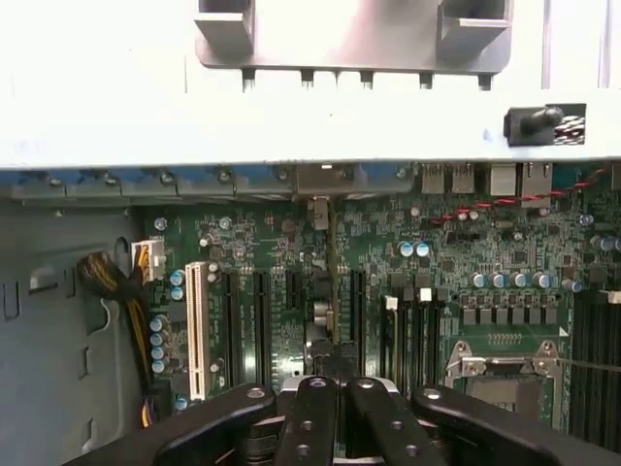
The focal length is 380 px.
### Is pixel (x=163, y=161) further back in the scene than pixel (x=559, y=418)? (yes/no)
no

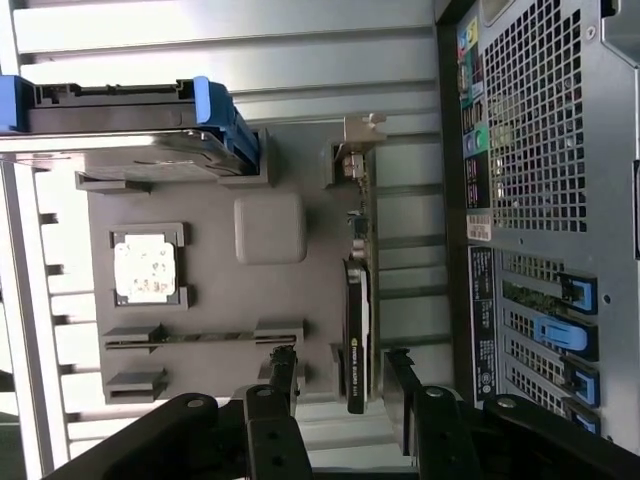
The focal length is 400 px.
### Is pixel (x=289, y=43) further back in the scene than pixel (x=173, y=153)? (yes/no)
yes

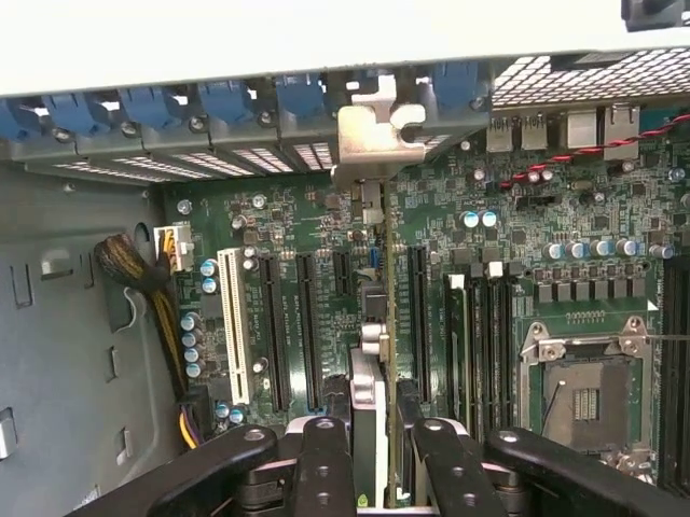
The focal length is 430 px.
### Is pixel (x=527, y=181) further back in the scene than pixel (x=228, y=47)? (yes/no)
yes

